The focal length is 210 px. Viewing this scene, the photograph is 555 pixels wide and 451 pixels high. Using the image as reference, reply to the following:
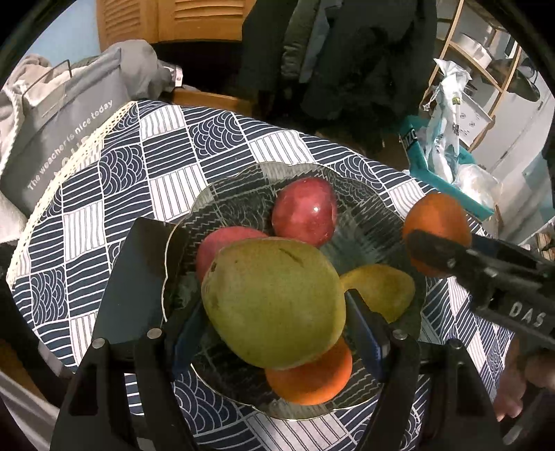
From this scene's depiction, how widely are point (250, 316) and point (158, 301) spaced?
0.465ft

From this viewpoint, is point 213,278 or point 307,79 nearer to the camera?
point 213,278

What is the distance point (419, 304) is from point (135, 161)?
1.266ft

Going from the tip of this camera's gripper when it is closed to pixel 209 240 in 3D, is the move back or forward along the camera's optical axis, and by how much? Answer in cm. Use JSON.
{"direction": "forward", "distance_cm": 2.7}

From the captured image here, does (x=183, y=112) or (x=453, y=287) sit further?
(x=183, y=112)

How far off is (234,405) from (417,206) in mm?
211

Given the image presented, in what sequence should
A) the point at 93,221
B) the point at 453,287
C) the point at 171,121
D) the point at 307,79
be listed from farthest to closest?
the point at 307,79, the point at 171,121, the point at 453,287, the point at 93,221

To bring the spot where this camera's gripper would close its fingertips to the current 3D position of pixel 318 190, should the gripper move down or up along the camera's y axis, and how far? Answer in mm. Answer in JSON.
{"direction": "up", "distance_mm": 74}

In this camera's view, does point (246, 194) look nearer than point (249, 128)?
Yes

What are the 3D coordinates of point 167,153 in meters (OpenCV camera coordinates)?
(-0.153, -0.113, 0.257)

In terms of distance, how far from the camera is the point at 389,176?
0.278 m

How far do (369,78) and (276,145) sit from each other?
38.3cm

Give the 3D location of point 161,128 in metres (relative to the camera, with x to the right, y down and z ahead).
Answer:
(-0.175, -0.162, 0.264)

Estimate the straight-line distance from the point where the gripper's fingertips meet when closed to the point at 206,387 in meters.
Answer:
0.112

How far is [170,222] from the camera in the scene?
222 mm

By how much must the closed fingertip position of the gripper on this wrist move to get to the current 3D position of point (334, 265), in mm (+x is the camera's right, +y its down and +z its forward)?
(64, 0, 96)

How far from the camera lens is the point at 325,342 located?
8.1 cm

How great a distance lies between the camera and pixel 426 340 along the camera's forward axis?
6.78 inches

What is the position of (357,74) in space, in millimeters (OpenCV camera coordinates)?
(178, -351, 345)

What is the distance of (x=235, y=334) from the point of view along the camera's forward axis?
0.254ft

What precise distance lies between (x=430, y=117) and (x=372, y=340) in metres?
0.664

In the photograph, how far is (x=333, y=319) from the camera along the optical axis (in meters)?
0.083

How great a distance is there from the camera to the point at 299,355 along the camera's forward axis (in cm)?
7.8

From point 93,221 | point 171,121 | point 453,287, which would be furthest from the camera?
point 171,121

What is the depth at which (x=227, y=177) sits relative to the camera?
0.263 m

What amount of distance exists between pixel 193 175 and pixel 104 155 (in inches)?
6.20

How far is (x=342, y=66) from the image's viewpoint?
31.7 cm
